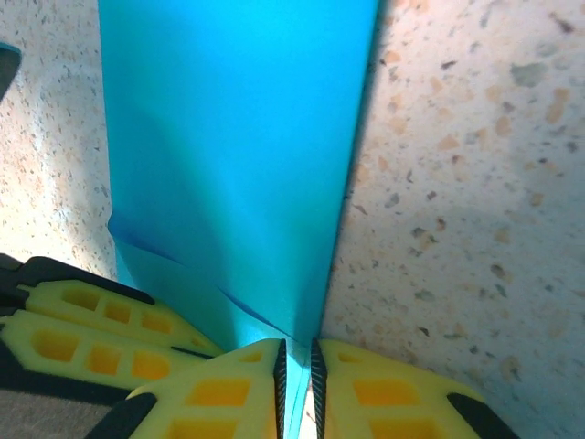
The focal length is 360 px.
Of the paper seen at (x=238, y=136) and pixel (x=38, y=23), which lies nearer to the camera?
It looks like the paper seen at (x=238, y=136) is nearer.
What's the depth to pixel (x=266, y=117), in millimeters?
About 82 millimeters.
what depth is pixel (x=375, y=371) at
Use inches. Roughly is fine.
Its depth is about 3 inches.
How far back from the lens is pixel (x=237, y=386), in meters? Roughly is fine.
Looks like 0.07 meters.
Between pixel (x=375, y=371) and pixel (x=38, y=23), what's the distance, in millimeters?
It's about 168 millimeters.
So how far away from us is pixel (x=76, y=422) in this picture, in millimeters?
Roughly 74 millimeters.
